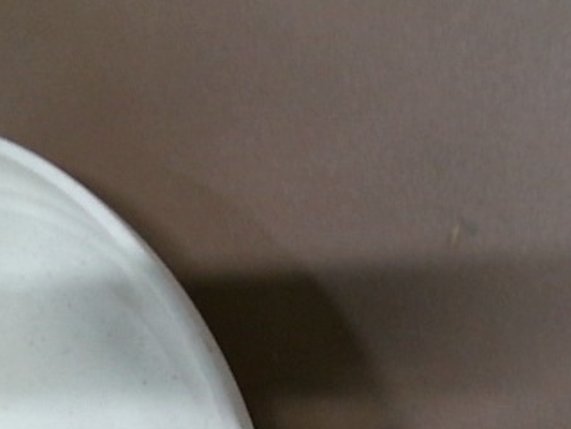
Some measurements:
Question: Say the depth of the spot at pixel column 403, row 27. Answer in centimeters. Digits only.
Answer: 14.8

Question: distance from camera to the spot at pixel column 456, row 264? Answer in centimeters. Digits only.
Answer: 14.5

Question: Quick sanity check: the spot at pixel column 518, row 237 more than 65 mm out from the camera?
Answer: Yes.

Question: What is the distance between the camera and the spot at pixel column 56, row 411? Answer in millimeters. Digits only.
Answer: 185

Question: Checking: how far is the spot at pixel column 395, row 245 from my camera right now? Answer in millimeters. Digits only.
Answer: 150

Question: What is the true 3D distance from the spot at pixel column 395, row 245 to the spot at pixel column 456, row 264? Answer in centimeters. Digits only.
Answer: 1.4

